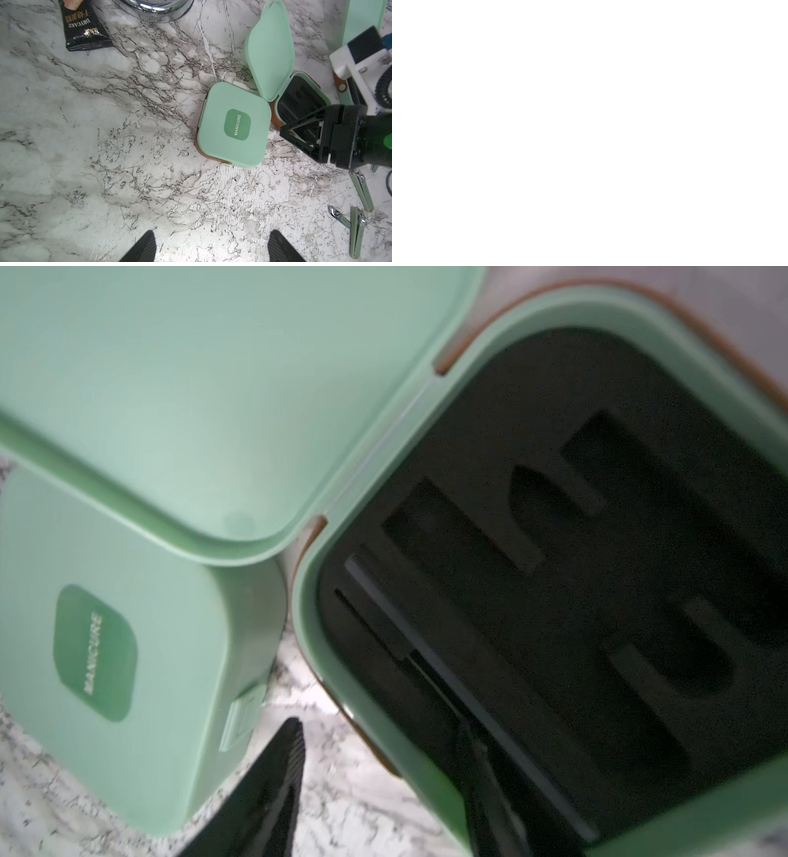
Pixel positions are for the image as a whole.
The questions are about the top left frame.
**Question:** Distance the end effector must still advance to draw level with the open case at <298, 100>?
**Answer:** ~214 millimetres

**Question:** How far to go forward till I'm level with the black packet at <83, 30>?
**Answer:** ~180 millimetres

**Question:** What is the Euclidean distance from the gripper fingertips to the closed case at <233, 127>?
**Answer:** ~158 millimetres

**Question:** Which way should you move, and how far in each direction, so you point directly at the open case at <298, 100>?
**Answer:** 152 millimetres to the right / 31 millimetres up

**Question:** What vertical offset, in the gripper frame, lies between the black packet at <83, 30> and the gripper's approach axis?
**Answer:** 119 millimetres up

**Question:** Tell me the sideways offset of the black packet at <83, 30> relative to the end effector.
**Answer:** 157 millimetres to the left

